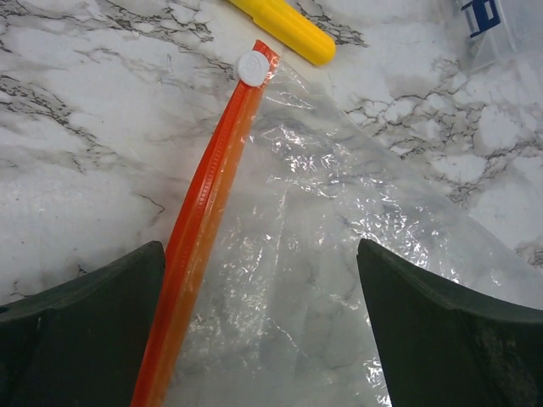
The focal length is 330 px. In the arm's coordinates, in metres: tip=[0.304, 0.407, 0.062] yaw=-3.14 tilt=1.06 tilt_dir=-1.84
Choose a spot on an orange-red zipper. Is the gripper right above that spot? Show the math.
Orange-red zipper: pixel (198, 220)
Where the gripper would land: (229, 249)
Gap right in the image ≈ -0.025 m
Gap up in the image ≈ 0.014 m
Image right, in the arm's axes = (cos(yaw), sin(yaw)) = (cos(-3.14), sin(-3.14)) = (-1.000, -0.002)
Image up, in the arm's axes = (-sin(yaw), cos(yaw)) = (0.002, -1.000)
Move = gap right · image right + gap up · image up = -0.025 · (-1.000, -0.002) + 0.014 · (0.002, -1.000) = (0.025, -0.014) m
Goal = tip + move = (0.304, 0.407) + (0.025, -0.014) = (0.329, 0.393) m
Length of the move = √(0.025² + (-0.014)²) = 0.029 m
Lined up (within 0.02 m)? 0.029 ≥ 0.02, so no
